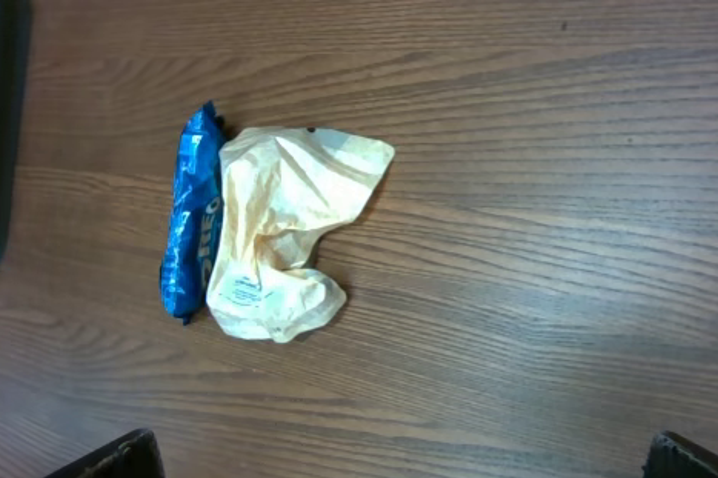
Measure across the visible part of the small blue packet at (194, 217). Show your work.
True size ≈ 18.9 cm
Opposite edges: (181, 318), (211, 102)
Size in pixels = √((211 - 181)² + (318 - 102)²) = 218 px
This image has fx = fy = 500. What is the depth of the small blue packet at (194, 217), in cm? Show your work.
Distance = focal length · true size / size in pixels = 500 · 18.9 / 218 = 43.3 cm
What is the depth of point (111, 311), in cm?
50.9
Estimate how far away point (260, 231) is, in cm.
37.7
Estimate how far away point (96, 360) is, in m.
0.514
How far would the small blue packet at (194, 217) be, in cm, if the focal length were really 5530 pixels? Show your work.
Distance = focal length · true size / size in pixels = 5530 · 18.9 / 218 = 479.4 cm
